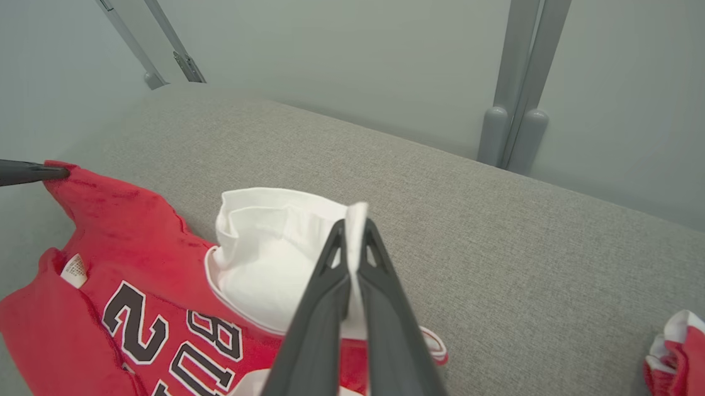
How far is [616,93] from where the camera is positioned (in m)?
0.44

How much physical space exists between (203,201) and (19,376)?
8.74 inches

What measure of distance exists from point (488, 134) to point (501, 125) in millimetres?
30

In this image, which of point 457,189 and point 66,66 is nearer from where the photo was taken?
point 457,189

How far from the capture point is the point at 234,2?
671mm

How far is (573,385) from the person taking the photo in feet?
0.62

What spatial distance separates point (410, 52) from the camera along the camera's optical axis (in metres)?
0.56

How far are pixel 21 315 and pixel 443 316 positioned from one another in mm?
390

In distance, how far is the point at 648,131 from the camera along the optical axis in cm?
45.0

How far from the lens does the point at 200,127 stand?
1.398ft

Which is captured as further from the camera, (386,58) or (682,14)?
(386,58)

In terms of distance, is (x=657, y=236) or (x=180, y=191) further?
(x=180, y=191)

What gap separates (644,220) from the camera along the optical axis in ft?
0.86

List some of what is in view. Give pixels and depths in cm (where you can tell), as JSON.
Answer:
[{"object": "garment", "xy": [128, 278], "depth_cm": 27.1}, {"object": "red cloth", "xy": [695, 366]}]

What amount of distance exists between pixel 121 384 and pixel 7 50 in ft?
2.58

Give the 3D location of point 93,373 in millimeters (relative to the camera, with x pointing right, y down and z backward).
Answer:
(-203, 138, -226)

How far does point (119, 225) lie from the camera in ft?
0.85

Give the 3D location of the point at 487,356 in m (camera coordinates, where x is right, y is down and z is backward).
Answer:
(0.089, 0.104, -0.204)
